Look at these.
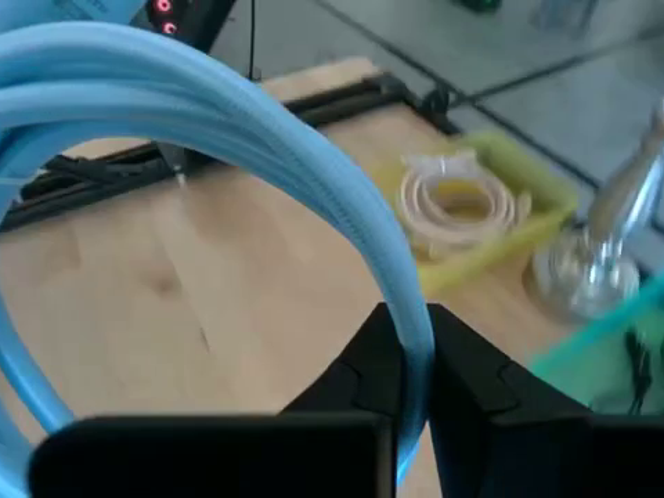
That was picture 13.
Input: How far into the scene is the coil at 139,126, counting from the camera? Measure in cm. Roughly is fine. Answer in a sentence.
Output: From the lens, the coil at 139,126 is about 8 centimetres away.
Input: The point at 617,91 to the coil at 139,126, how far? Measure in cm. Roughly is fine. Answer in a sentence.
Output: The direct distance between the point at 617,91 and the coil at 139,126 works out to 305 centimetres.
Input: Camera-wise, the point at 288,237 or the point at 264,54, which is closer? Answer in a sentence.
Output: From the camera's viewpoint, the closer of the point at 288,237 and the point at 264,54 is the point at 288,237.
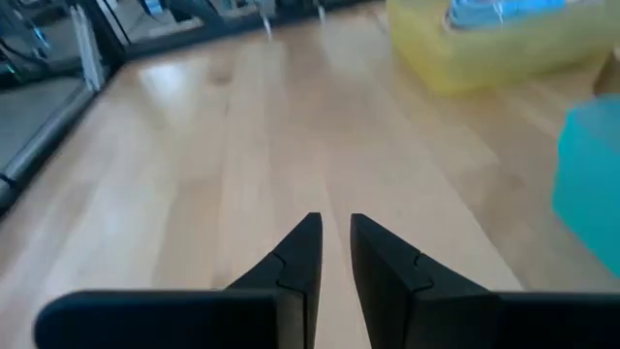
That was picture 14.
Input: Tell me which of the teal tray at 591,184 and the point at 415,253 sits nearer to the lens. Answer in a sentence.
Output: In the depth comparison of the teal tray at 591,184 and the point at 415,253, the closer one is the point at 415,253.
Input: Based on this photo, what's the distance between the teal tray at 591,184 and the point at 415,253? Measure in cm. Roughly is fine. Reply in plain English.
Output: Straight-line distance, the teal tray at 591,184 to the point at 415,253: 16 centimetres.
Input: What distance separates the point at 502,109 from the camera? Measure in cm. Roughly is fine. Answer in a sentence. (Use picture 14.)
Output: The camera depth at the point at 502,109 is 30 centimetres.
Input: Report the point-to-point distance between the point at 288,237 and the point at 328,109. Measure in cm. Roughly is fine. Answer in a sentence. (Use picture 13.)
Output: Between the point at 288,237 and the point at 328,109, the distance is 30 centimetres.
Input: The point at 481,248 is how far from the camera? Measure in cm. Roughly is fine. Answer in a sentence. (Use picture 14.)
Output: Seen from the camera, the point at 481,248 lies at a depth of 20 centimetres.
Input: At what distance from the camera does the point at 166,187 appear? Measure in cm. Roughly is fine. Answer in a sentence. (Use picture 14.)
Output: The point at 166,187 has a depth from the camera of 31 centimetres.
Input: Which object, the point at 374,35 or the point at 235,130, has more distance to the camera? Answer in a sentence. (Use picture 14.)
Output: Of the point at 374,35 and the point at 235,130, the more distant from the viewpoint is the point at 374,35.
